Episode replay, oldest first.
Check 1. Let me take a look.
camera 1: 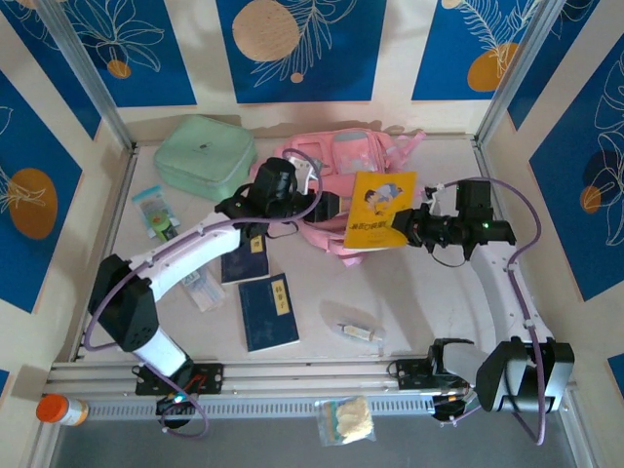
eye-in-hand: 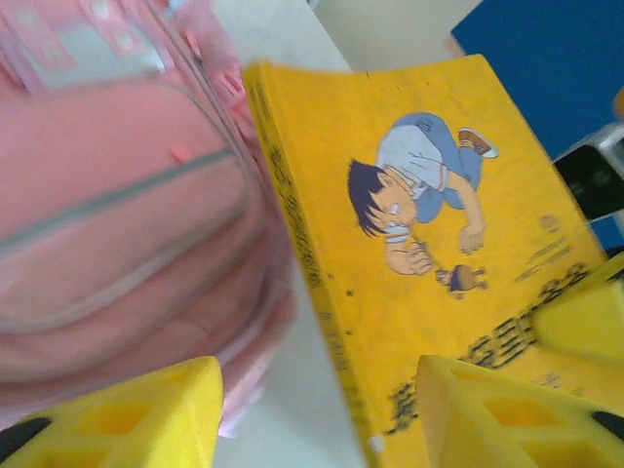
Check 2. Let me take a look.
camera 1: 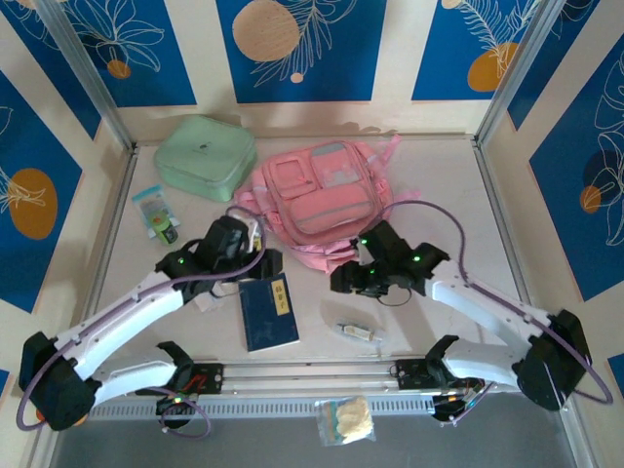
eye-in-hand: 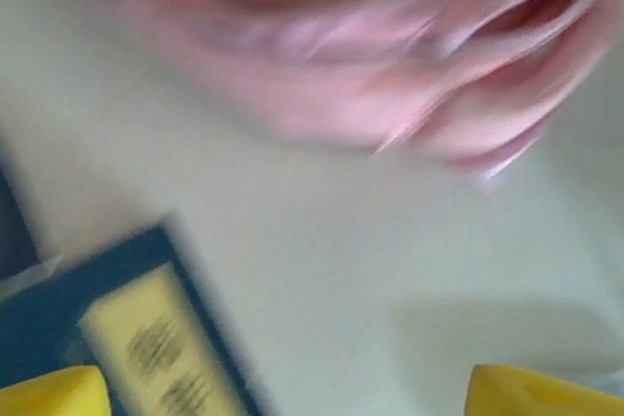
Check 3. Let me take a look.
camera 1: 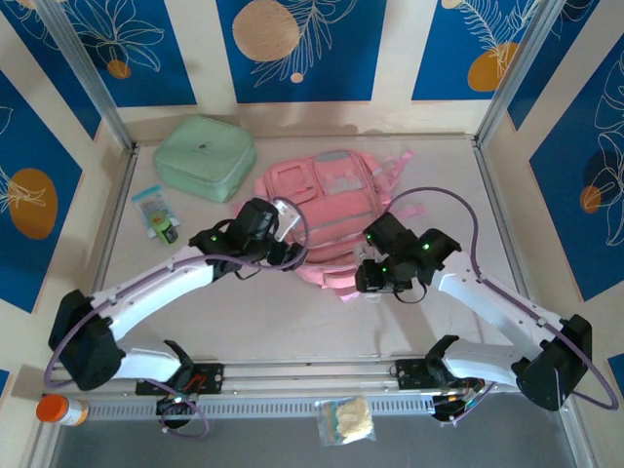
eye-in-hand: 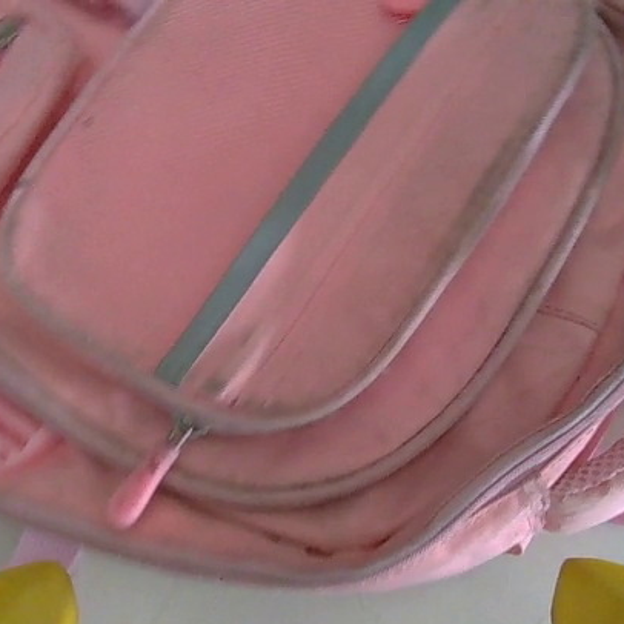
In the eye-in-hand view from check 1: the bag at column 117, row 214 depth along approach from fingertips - 6.3 inches
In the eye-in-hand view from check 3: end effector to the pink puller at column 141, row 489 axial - 3.6 inches
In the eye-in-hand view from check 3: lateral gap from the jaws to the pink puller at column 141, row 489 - 2.2 inches left
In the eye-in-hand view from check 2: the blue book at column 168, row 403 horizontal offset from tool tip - 1.6 inches left
